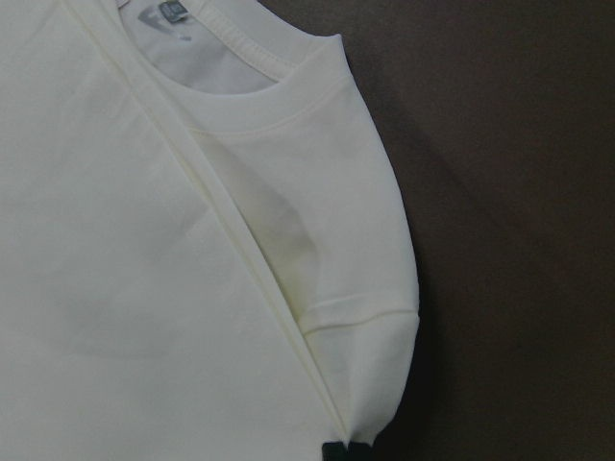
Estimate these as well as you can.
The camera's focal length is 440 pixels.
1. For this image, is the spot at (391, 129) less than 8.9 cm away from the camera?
No.
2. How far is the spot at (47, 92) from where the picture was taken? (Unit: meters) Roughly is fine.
Roughly 0.27 m.
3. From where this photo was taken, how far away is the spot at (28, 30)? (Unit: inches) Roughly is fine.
11 in.
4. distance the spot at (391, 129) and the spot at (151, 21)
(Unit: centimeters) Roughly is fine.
I'd say 15 cm.
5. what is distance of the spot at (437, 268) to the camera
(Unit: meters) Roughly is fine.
Looks like 0.20 m.
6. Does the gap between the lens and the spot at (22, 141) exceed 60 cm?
No.
